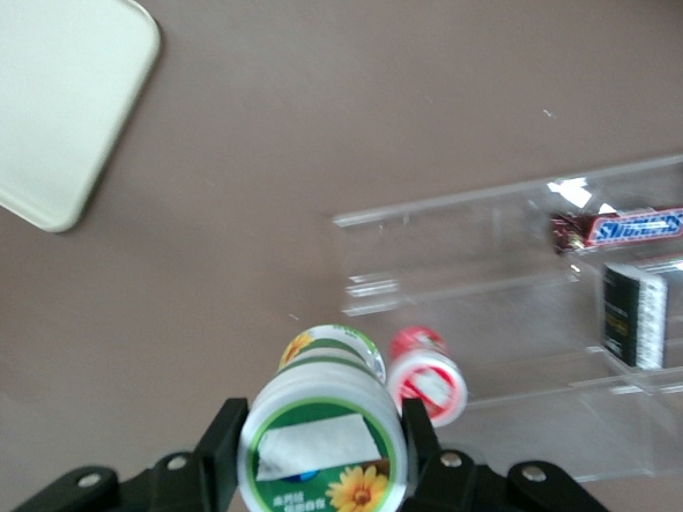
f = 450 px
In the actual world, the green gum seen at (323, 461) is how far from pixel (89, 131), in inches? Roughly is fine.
19 in or so.
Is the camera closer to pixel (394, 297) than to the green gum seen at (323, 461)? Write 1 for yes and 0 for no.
0
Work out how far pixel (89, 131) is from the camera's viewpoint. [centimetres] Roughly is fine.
About 49 cm.
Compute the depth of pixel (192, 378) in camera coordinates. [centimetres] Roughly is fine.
53 cm or so.
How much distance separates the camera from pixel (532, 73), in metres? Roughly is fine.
0.45 m or so.
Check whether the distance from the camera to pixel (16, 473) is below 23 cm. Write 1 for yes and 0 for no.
0
